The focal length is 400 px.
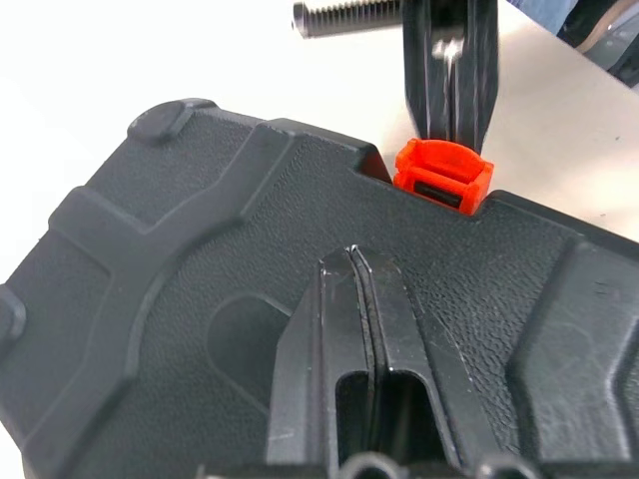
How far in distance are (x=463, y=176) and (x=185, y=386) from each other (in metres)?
0.10

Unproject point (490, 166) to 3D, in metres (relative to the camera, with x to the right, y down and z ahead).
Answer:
(0.051, -0.022, 0.115)

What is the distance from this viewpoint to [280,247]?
11.9cm

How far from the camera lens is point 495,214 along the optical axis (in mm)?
105

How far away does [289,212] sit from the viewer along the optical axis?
125 millimetres

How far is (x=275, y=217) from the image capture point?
125mm

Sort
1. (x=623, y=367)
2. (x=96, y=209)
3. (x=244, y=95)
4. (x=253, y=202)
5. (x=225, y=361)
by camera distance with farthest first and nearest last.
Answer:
1. (x=244, y=95)
2. (x=96, y=209)
3. (x=253, y=202)
4. (x=225, y=361)
5. (x=623, y=367)

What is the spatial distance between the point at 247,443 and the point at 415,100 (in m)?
0.11

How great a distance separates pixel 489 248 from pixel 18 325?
16.5 cm

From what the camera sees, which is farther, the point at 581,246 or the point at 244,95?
the point at 244,95

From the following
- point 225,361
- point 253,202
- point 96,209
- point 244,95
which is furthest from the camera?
point 244,95

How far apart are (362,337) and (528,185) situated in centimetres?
11.8

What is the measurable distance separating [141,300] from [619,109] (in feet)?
0.63

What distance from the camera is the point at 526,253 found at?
0.10m

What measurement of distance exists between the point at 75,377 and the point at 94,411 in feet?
0.05

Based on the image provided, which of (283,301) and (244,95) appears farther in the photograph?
(244,95)

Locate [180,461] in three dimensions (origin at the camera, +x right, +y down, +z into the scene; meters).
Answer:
(-0.036, 0.058, 0.102)

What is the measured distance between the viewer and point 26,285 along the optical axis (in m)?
0.16

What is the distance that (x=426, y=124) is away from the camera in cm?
12.5

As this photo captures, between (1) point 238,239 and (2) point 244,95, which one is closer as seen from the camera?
(1) point 238,239

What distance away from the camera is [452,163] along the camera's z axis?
118 millimetres

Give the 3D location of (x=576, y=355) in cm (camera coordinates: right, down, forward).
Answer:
(5.7, 2.5, 8.6)

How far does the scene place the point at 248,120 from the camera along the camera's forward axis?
15.3 cm
